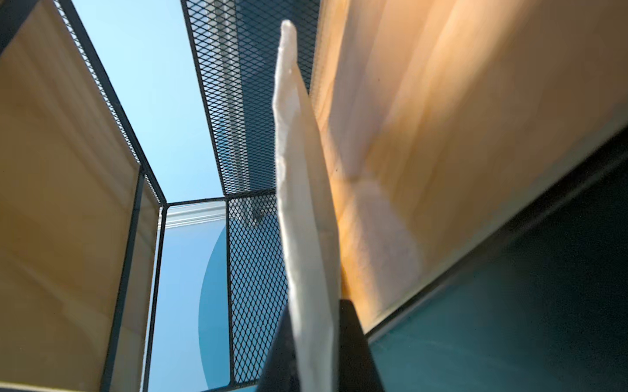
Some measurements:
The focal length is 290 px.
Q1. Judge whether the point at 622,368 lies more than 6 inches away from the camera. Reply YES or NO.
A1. NO.

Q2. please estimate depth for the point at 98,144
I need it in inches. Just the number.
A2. 7.5

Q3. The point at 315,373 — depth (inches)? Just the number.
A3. 2.8

